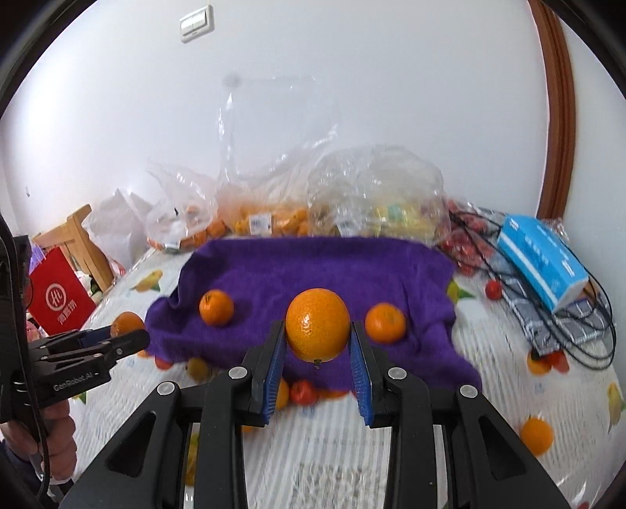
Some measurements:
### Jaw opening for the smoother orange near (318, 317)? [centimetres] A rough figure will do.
About 3 cm.

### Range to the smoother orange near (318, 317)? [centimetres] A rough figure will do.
I'd estimate 11 cm.

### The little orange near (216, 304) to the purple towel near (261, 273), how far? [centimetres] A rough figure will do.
Best guess: 11 cm.

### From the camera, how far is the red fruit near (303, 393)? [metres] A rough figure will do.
It's about 0.19 m away.

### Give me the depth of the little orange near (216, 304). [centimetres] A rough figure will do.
It's roughly 26 cm from the lens.

